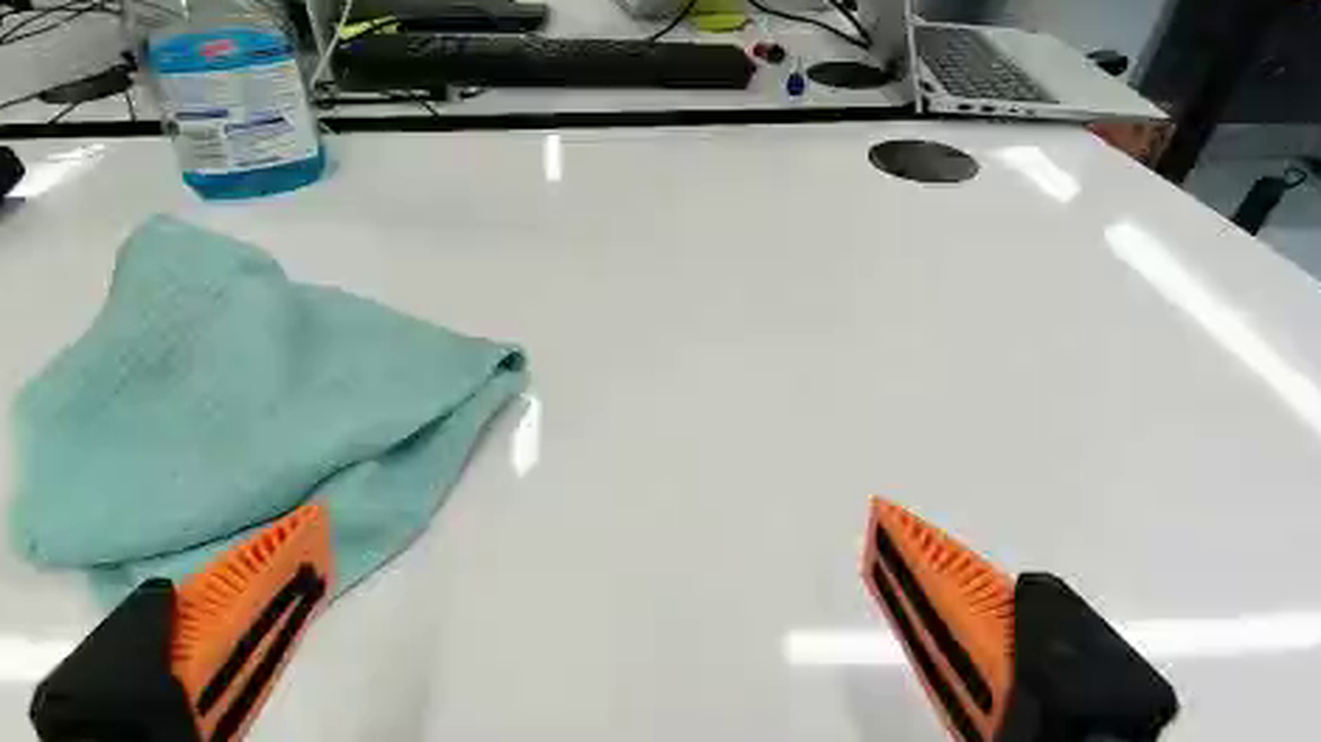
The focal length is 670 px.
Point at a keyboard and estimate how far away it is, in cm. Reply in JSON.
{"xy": [538, 63], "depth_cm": 69.8}
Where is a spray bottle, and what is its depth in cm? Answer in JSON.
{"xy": [220, 23], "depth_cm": 44.5}
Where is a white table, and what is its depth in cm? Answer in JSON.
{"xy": [847, 349], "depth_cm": 37.3}
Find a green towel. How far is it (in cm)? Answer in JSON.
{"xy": [243, 406], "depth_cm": 30.0}
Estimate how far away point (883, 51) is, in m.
0.74
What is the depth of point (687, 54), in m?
0.72
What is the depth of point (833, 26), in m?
0.91
